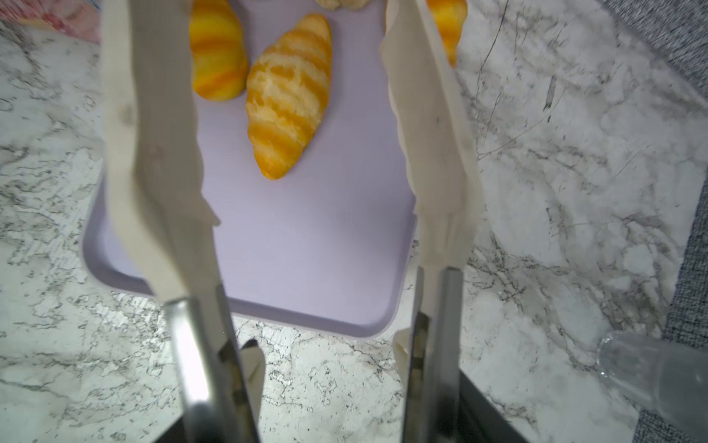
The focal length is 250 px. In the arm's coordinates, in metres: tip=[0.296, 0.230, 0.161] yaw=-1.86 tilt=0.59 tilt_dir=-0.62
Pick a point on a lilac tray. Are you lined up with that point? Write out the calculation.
Lilac tray: at (313, 233)
Going straight down, the gripper lands at: (309, 283)
Offset right in the image ≈ 0.005 m
Offset up in the image ≈ 0.044 m
Image right, in the arm's axes = (cos(yaw), sin(yaw)) = (cos(-1.86), sin(-1.86)) = (-0.285, -0.958)
Image up, in the arm's axes = (-sin(yaw), cos(yaw)) = (0.958, -0.285)
Move = offset right × image right + offset up × image up = 0.005 × (-0.285, -0.958) + 0.044 × (0.958, -0.285) = (0.041, -0.017) m
Goal = tip + move = (0.296, 0.230) + (0.041, -0.017) = (0.337, 0.213) m
Length of the move = √(0.041² + (-0.017)²) = 0.044 m
Lined up (within 0.02 m)? 0.044 ≥ 0.02, so no
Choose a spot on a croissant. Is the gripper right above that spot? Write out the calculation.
Croissant: at (288, 80)
Going straight down, the gripper lands at: (309, 283)
Offset right in the image ≈ -0.020 m
Offset up in the image ≈ 0.154 m
Image right, in the arm's axes = (cos(yaw), sin(yaw)) = (cos(-1.86), sin(-1.86)) = (-0.285, -0.958)
Image up, in the arm's axes = (-sin(yaw), cos(yaw)) = (0.958, -0.285)
Move = offset right × image right + offset up × image up = -0.020 × (-0.285, -0.958) + 0.154 × (0.958, -0.285) = (0.153, -0.025) m
Goal = tip + move = (0.296, 0.230) + (0.153, -0.025) = (0.449, 0.205) m
Length of the move = √(0.153² + (-0.025)²) = 0.155 m
Lined up (within 0.02 m)? 0.155 ≥ 0.02, so no
